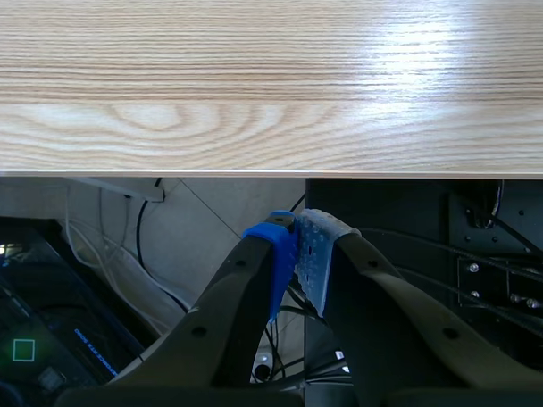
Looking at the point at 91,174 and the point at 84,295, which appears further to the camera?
the point at 84,295

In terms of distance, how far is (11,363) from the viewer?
684 mm

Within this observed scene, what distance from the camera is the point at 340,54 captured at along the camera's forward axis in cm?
18.0

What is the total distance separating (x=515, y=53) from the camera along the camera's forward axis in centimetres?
17.9

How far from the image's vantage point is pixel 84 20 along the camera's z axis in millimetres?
184

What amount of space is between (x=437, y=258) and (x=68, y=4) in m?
0.40

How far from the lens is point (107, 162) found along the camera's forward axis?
0.18 metres

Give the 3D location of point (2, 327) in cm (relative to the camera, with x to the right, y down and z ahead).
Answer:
(-54.6, 25.1, 69.4)

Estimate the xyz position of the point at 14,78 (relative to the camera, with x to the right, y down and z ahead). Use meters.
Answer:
(-0.135, -0.066, 0.183)

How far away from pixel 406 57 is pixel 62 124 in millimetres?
180

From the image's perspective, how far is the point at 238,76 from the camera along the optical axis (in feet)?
0.59

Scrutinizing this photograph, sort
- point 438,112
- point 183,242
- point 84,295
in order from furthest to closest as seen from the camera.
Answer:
point 183,242
point 84,295
point 438,112

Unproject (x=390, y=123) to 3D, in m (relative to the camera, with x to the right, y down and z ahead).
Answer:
(0.060, -0.040, 0.177)

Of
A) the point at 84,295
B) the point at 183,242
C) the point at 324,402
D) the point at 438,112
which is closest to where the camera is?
the point at 438,112

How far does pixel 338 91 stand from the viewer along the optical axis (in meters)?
0.18

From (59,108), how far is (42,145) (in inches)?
0.84

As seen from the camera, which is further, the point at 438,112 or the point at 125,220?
the point at 125,220

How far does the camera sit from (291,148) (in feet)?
0.58

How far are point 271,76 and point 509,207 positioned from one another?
34.8 cm

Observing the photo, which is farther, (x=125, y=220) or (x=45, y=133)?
(x=125, y=220)

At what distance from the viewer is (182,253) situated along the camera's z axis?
0.91 meters

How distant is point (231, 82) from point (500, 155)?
14.0cm

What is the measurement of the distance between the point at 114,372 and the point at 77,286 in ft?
0.73
